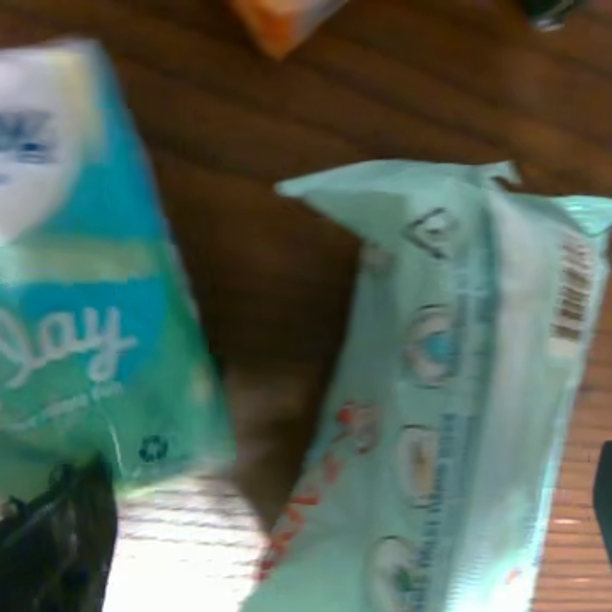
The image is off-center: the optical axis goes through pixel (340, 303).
I'm trying to figure out where the mint-green plastic wipes pack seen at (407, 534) is compared to the tips of the gripper fingers. Can you give me x, y, z in meters? The axes follow the camera: x right, y down, z forward. -> (0.011, 0.001, -0.009)
